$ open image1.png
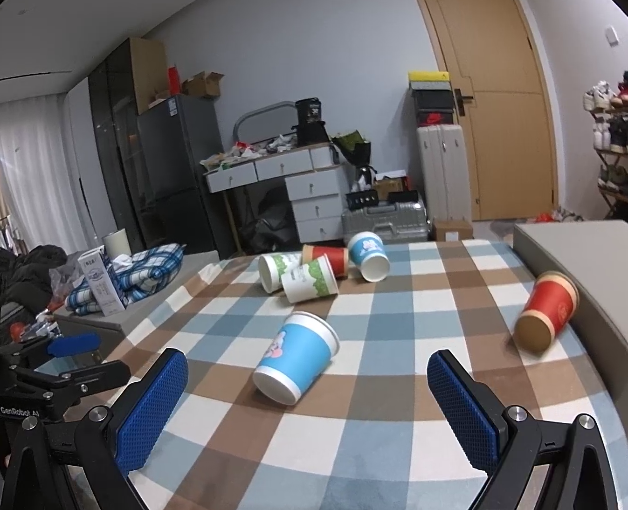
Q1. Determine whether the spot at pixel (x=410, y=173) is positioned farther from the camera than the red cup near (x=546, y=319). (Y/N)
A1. Y

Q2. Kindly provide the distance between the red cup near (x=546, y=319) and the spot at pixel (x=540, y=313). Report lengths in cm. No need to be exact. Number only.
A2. 1

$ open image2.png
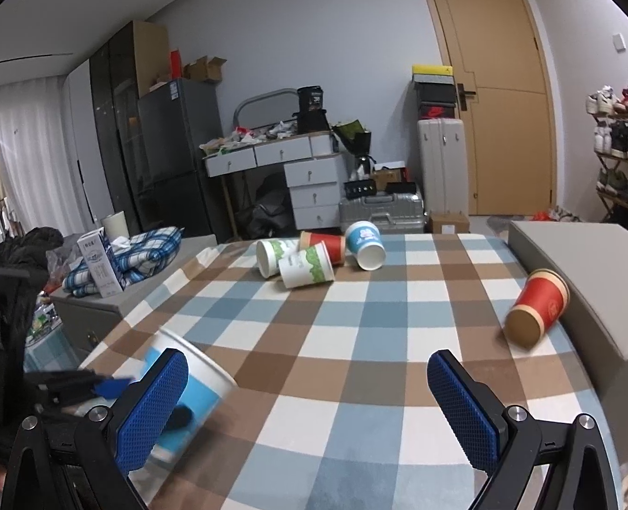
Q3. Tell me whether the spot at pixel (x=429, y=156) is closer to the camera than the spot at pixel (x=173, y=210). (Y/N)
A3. Y

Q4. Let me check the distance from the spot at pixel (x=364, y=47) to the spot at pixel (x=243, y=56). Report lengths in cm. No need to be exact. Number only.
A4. 100

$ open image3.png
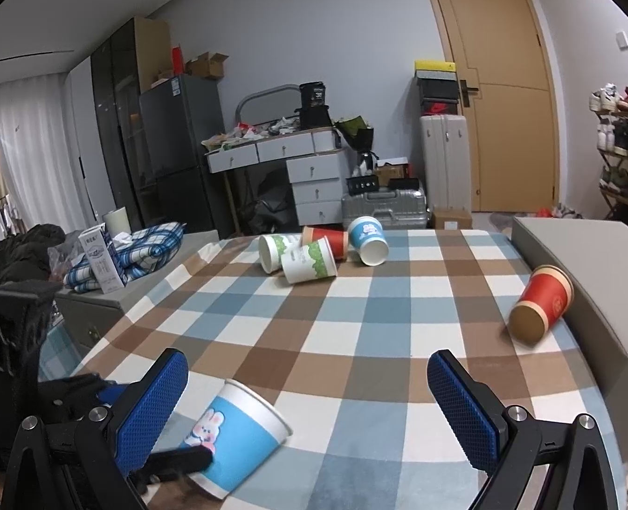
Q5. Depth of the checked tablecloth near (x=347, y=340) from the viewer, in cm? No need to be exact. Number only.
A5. 33

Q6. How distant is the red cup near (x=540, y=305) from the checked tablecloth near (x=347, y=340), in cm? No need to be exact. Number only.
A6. 23

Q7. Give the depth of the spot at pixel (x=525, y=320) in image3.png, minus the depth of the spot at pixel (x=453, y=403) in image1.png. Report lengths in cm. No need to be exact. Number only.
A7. 17

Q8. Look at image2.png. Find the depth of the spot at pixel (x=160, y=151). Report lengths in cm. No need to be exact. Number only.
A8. 195

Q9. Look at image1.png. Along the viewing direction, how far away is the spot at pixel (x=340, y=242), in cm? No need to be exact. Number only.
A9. 190

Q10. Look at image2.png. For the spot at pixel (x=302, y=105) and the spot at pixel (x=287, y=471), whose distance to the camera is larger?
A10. spot at pixel (x=302, y=105)

